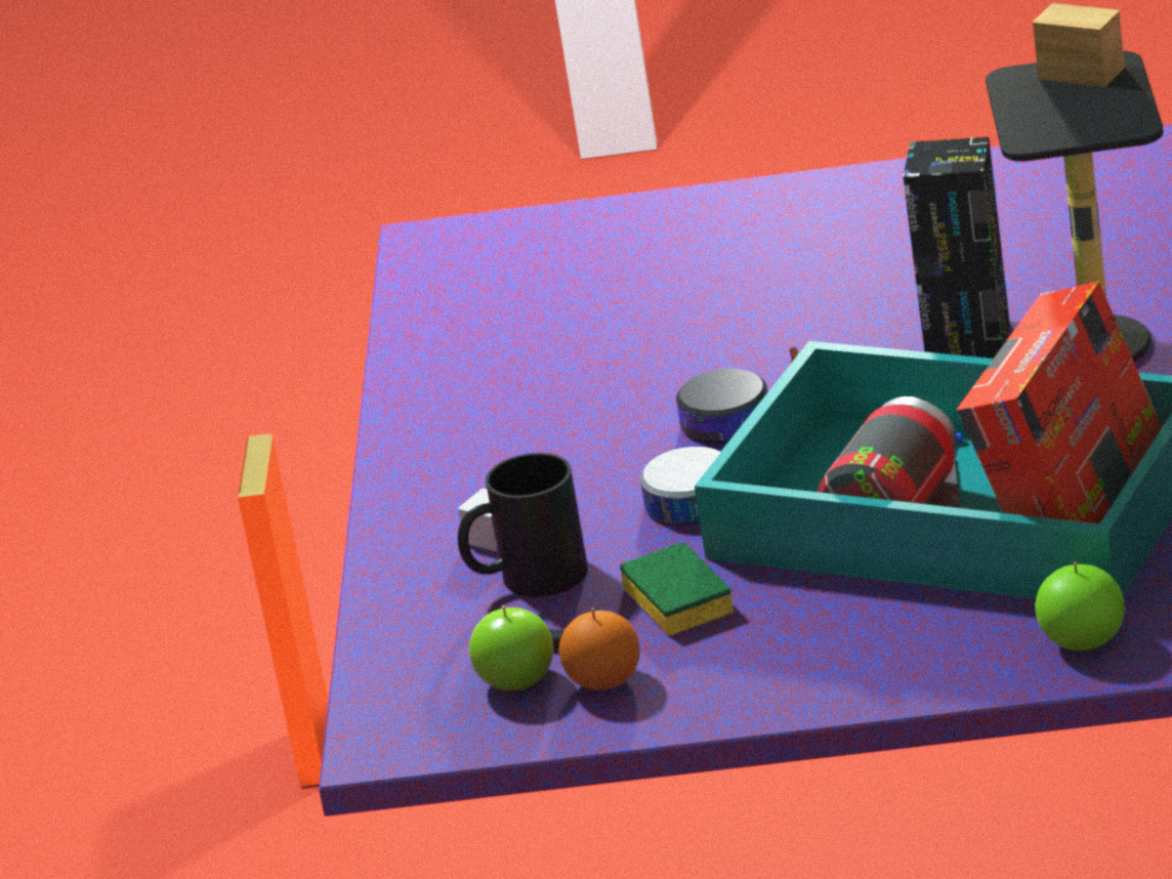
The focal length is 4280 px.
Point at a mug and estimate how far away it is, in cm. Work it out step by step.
Pixel: (530, 525)
Edges: (506, 459), (529, 596)
Apparent size = sqrt((529 - 506)**2 + (596 - 459)**2) = 139 px
True size ~ 12.2 cm
Distance = focal length * true size / apparent size = 4280 * 12.2 / 139 = 375.7 cm
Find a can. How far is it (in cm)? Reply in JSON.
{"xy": [675, 484], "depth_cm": 380.8}
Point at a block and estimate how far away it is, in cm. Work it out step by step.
Pixel: (1078, 44)
Edges: (1034, 40), (1122, 49)
Apparent size = sqrt((1122 - 1034)**2 + (49 - 40)**2) = 88 px
True size ~ 7.9 cm
Distance = focal length * true size / apparent size = 4280 * 7.9 / 88 = 384.2 cm
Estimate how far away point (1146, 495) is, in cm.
363.5
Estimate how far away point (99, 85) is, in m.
7.033
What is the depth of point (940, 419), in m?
3.753
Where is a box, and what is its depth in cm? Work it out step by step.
Pixel: (956, 246)
Edges: (944, 140), (968, 356)
Apparent size = sqrt((968 - 944)**2 + (356 - 140)**2) = 217 px
True size ~ 20.5 cm
Distance = focal length * true size / apparent size = 4280 * 20.5 / 217 = 404.3 cm
